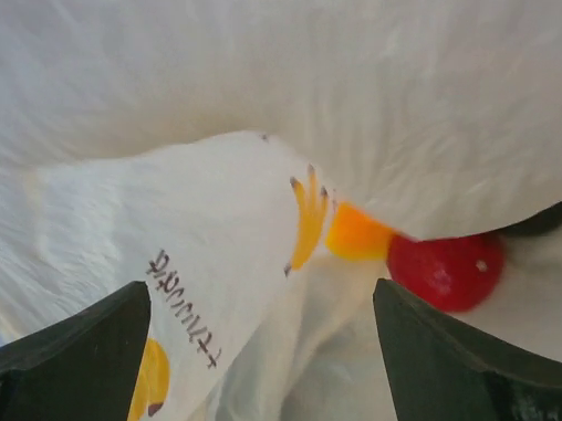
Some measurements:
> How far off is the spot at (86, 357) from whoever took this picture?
Roughly 3.8 inches.
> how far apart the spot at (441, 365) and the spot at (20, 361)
Roughly 3.2 inches.
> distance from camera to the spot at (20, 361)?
Roughly 3.1 inches.
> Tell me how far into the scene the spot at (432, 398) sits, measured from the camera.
Roughly 3.6 inches.
